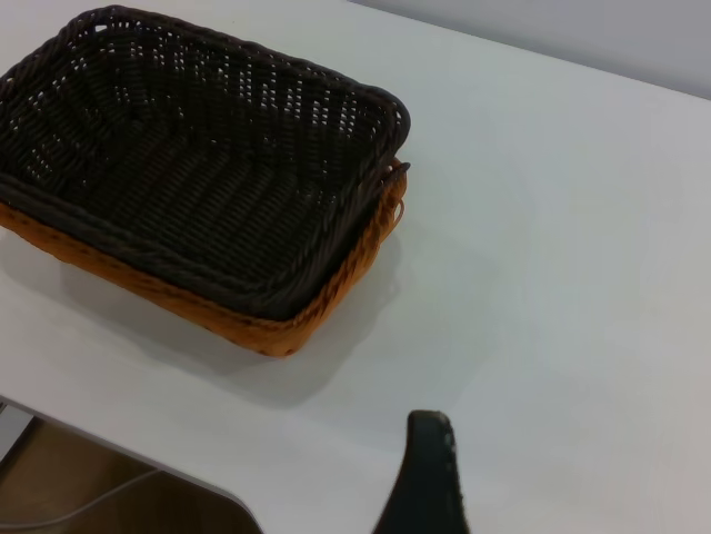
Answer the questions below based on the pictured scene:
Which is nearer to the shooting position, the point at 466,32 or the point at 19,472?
the point at 466,32

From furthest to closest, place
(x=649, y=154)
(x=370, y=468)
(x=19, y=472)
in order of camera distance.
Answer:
(x=19, y=472)
(x=649, y=154)
(x=370, y=468)

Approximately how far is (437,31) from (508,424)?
0.439 m

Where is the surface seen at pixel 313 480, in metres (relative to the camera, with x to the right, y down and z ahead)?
(-0.025, 0.143, 0.467)

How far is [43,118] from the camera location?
556mm

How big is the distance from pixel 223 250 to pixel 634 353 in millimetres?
335

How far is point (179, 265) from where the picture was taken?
0.442m

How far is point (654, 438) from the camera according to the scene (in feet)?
0.397

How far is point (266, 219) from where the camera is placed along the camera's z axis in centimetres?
57.6

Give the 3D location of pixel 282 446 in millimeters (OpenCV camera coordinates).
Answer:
(-47, 123, 479)

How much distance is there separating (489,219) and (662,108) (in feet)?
0.768

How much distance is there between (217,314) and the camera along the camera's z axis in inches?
18.28

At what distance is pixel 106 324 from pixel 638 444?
40.5 centimetres

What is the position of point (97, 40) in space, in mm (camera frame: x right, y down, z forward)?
(-214, -197, 579)

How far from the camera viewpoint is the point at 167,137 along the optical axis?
0.624 meters

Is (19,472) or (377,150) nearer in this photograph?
(377,150)

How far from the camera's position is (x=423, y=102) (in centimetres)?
67.2

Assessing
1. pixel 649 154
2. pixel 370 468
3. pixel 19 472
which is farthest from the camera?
pixel 19 472

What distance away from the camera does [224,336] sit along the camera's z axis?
489 mm

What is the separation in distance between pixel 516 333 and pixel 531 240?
0.093 metres

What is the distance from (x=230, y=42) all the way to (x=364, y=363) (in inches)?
10.76

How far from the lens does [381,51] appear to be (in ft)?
2.332

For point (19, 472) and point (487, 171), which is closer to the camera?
point (487, 171)
